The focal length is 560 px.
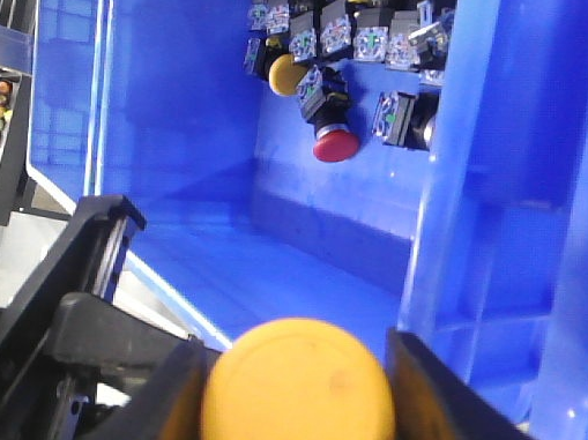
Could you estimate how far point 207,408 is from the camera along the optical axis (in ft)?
0.28

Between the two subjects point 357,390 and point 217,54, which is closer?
point 357,390

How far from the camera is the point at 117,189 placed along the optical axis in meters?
0.52

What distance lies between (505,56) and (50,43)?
749 millimetres

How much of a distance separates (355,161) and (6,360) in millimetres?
333

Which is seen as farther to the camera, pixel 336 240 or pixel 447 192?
pixel 336 240

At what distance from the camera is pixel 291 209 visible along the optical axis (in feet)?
1.71

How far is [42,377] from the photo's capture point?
0.537 ft

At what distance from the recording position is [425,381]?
0.09 metres

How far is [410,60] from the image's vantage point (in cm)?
34.7

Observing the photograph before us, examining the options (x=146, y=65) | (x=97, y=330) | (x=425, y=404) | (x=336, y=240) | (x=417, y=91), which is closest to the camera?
(x=425, y=404)

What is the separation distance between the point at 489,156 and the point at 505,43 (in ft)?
0.12

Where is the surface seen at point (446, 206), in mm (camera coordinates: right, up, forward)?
(47, 4, 176)

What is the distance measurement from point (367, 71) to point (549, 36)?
0.822 feet

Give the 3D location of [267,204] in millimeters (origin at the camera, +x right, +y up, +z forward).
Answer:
(-26, 15, 555)

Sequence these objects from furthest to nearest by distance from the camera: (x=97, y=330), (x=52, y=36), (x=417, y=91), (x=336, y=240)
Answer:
(x=52, y=36), (x=336, y=240), (x=417, y=91), (x=97, y=330)

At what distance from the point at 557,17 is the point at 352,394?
157mm

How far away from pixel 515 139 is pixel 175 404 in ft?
0.50

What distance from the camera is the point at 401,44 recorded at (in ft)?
1.16

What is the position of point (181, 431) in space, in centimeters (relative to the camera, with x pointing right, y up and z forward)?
(-1.6, -3.0, 8.0)

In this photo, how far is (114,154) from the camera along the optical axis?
1.679 feet

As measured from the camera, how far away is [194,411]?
85 mm

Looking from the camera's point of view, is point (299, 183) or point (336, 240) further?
point (299, 183)
